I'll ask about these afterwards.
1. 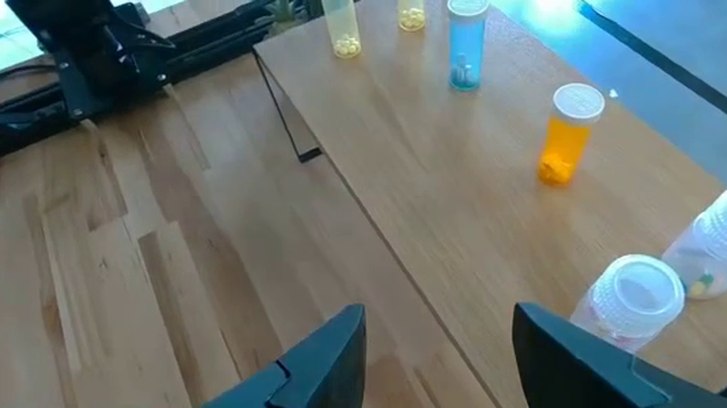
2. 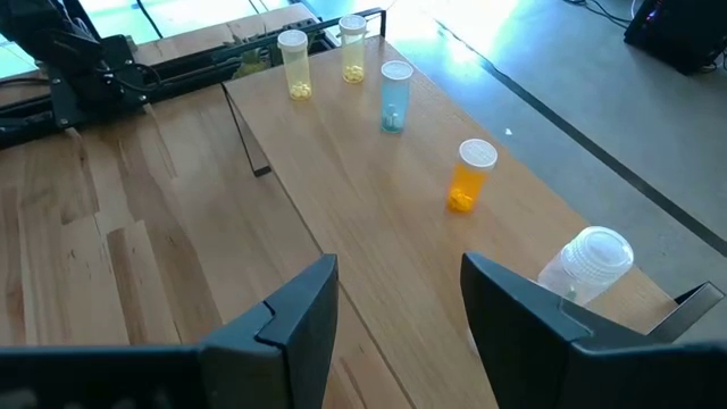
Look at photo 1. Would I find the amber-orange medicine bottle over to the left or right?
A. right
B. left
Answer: A.
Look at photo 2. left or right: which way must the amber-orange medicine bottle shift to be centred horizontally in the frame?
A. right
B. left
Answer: B.
